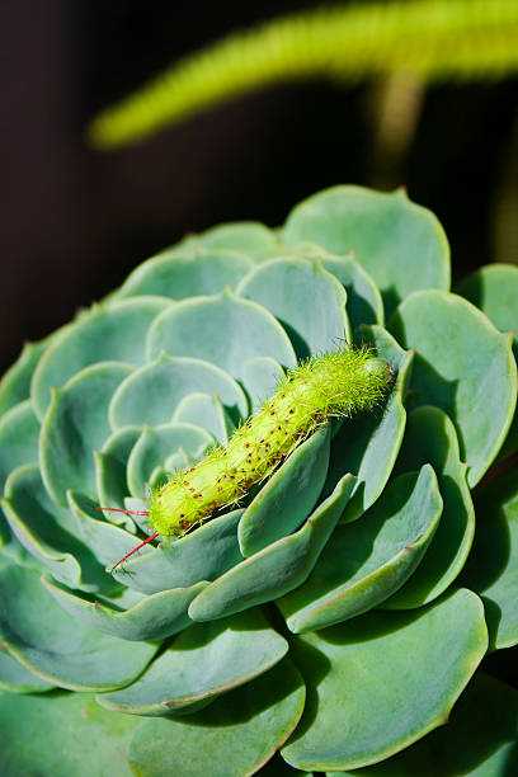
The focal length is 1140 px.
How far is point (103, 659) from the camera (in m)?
0.216
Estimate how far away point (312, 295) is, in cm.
21.9
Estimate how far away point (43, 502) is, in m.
0.233
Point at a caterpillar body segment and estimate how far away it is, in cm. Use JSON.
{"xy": [272, 436], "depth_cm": 20.3}
